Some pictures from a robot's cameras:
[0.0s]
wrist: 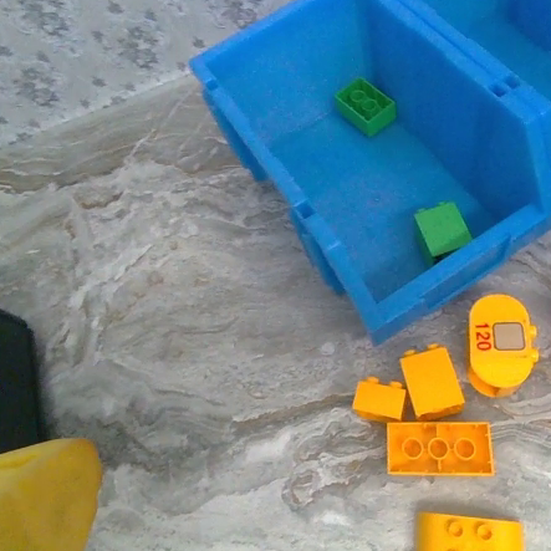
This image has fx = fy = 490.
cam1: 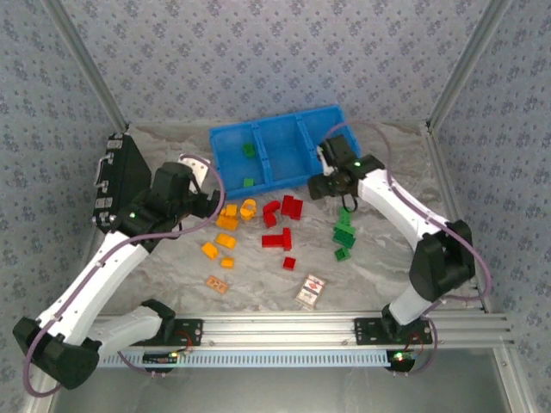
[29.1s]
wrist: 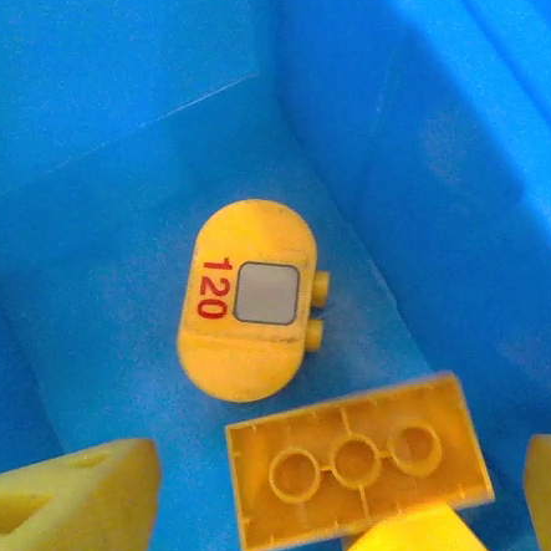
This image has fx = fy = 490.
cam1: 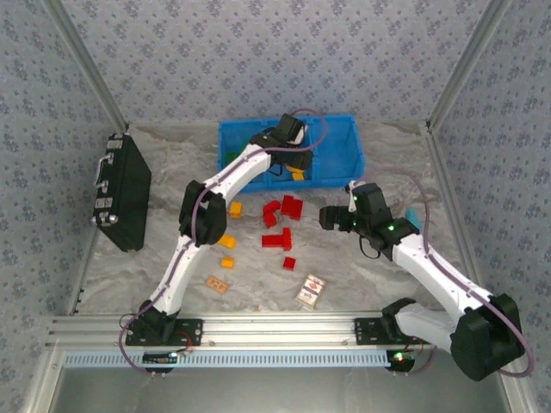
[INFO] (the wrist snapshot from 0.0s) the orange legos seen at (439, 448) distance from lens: 31.0 cm
